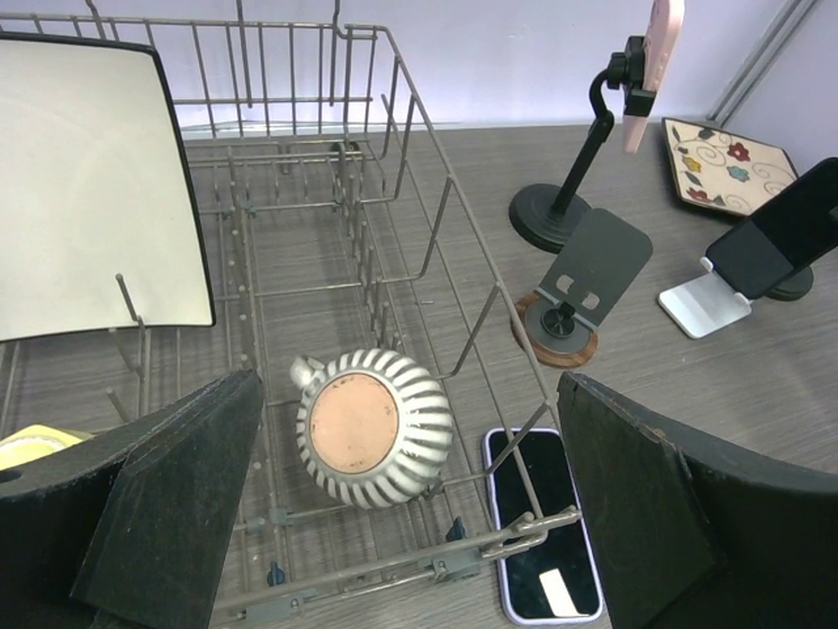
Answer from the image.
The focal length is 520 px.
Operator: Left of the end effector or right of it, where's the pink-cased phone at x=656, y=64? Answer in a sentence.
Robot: The pink-cased phone at x=656, y=64 lies to the gripper's right.
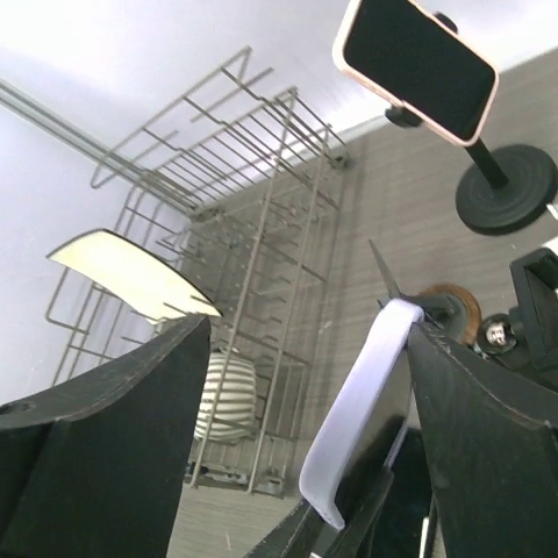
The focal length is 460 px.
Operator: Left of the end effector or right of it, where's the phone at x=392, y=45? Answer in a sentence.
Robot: The phone at x=392, y=45 lies to the gripper's right.
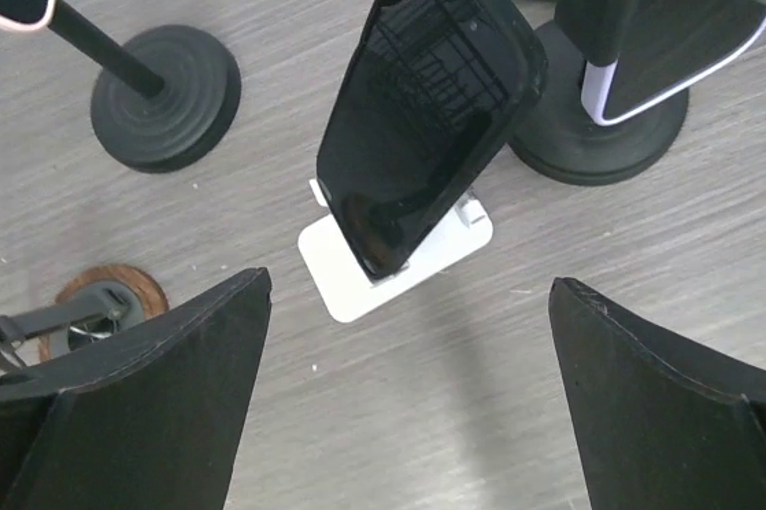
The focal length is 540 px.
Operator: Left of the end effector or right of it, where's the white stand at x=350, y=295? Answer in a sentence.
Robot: The white stand at x=350, y=295 lies to the gripper's left.
